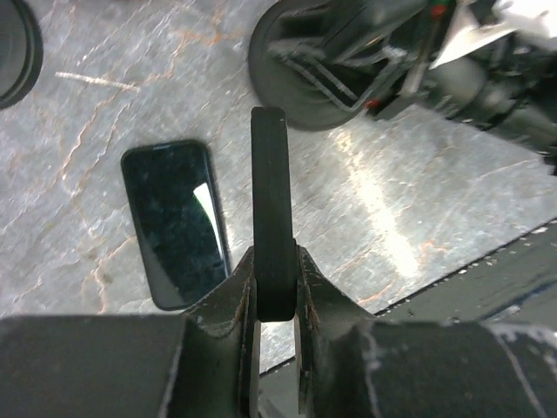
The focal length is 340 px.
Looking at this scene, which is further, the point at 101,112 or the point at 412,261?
the point at 412,261

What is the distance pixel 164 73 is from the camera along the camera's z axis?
0.290 metres

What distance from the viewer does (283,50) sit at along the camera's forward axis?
245mm

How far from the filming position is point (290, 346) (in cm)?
34.0

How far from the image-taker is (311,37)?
23.1cm

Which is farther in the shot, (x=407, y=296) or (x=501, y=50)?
(x=407, y=296)

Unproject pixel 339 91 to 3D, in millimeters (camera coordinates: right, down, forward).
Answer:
(42, -89, 255)

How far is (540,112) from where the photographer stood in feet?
0.642

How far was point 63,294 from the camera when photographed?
1.041 feet

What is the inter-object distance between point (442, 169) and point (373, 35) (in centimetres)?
23.8

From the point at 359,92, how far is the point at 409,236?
0.516ft

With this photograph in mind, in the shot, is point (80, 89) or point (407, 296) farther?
point (407, 296)

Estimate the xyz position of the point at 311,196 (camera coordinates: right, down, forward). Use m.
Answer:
(0.026, -0.013, 0.317)

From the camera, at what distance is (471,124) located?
0.718ft

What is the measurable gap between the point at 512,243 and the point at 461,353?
374 mm

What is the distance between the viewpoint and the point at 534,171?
12.90 inches

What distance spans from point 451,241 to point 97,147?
0.342m
